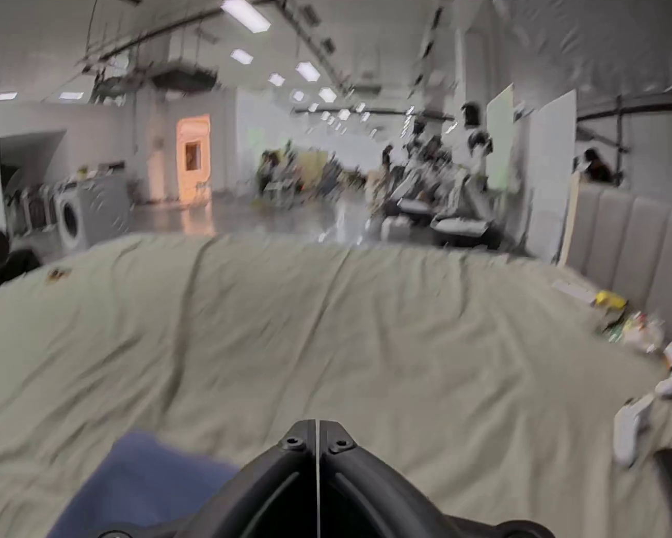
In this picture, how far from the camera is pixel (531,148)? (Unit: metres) 2.84 m
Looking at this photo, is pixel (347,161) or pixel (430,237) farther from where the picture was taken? pixel (347,161)
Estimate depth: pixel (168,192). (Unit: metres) 6.67 m
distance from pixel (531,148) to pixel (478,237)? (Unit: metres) 1.54 m
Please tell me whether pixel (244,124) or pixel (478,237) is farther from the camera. pixel (244,124)
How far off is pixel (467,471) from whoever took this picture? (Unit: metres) 0.22 m
